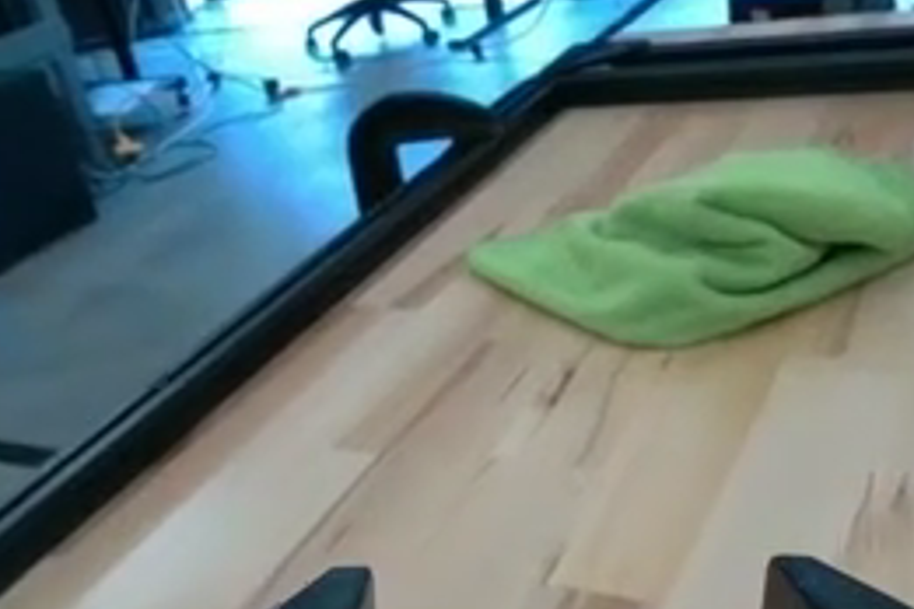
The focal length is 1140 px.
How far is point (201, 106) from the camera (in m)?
4.61
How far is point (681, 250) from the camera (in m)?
0.46
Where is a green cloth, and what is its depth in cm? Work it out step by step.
Position in the image: (723, 246)
Edge pixels: (693, 172), (749, 327)
Apparent span = √((749 − 693)² + (327 − 172)²) = 165 px
Physical span ≈ 6.8 cm
Distance = focal length × physical span / apparent span = 1140 × 6.8 / 165 = 47.0 cm
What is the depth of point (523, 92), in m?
0.75
